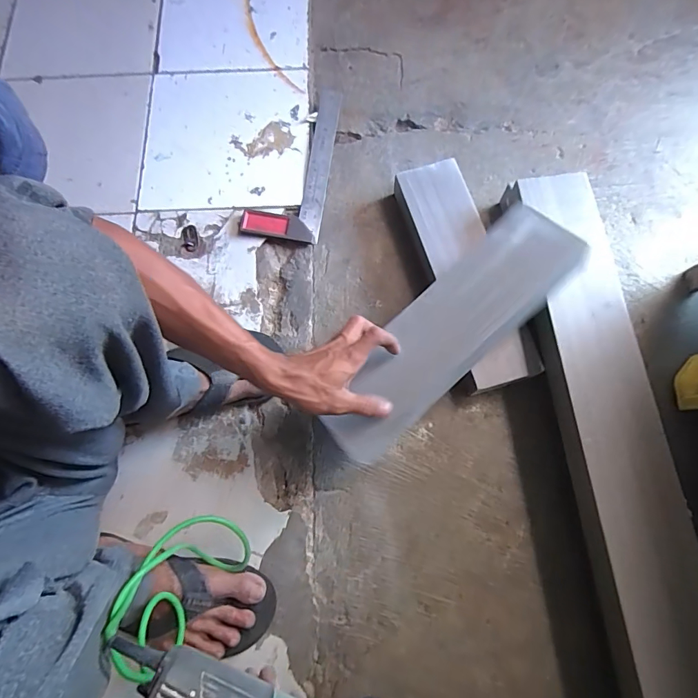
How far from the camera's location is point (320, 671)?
526 millimetres

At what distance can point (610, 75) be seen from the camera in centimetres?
77.3

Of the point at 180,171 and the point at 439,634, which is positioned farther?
the point at 180,171

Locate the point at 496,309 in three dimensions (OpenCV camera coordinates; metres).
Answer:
(0.174, -0.047, 0.491)

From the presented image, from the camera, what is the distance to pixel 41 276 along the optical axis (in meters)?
0.196

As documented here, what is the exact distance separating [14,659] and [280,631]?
365mm

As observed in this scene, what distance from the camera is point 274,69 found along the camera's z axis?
2.538ft

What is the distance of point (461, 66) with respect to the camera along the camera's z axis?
783mm

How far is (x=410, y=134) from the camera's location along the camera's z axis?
750 mm

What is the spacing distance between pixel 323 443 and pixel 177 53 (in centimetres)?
77.9

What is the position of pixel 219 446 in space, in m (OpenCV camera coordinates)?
(-0.186, 0.140, 0.598)

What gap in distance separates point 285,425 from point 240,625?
0.251 meters

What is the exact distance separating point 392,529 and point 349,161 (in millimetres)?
606

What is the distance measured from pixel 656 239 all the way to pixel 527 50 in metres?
0.438

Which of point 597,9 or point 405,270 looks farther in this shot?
point 597,9

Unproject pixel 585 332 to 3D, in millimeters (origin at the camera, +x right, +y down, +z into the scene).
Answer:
(307, -21, 542)

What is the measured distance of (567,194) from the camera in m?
0.584

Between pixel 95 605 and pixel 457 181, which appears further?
pixel 457 181

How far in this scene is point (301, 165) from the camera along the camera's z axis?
2.357 feet

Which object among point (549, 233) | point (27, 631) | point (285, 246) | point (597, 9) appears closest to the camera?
point (27, 631)

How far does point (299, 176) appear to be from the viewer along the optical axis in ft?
2.331

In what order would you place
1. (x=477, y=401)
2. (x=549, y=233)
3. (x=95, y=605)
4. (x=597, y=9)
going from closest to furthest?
(x=95, y=605) → (x=549, y=233) → (x=477, y=401) → (x=597, y=9)

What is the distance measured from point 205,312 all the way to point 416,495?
0.376 metres
